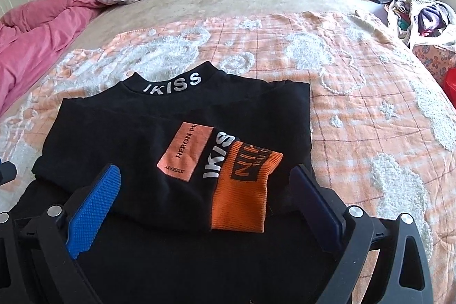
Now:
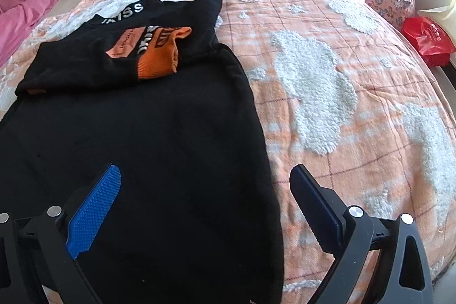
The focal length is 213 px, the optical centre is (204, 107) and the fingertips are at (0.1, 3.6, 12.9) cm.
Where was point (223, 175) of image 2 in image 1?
out of view
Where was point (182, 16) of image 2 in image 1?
[260, 113]
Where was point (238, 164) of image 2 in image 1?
out of view
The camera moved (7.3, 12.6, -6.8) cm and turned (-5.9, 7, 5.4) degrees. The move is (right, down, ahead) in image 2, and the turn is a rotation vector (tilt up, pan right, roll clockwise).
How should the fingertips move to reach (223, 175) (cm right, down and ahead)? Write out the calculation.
Same point in image 1: out of view, so can't triangulate
Estimated depth ≈ 15.2 cm
Right of the camera ≈ 1.4 cm
Down from the camera ≈ 5.0 cm
Offset = (right, down, depth) − fingertips = (1.4, 5.0, 15.2) − (0.1, 3.6, 12.9) = (1.3, 1.4, 2.3) cm
Would closing now pinch that exact spot? no
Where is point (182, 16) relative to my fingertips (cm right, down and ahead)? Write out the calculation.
Same point in image 1: (260, 113)
Lens distortion: too large to triangulate
Estimated depth ≈ 31.6 cm
Right of the camera ≈ -3.6 cm
Down from the camera ≈ -14.5 cm
Offset = (right, down, depth) − fingertips = (-3.6, -14.5, 31.6) − (0.1, 3.6, 12.9) = (-3.7, -18.1, 18.7) cm
Would closing now pinch that exact spot? no
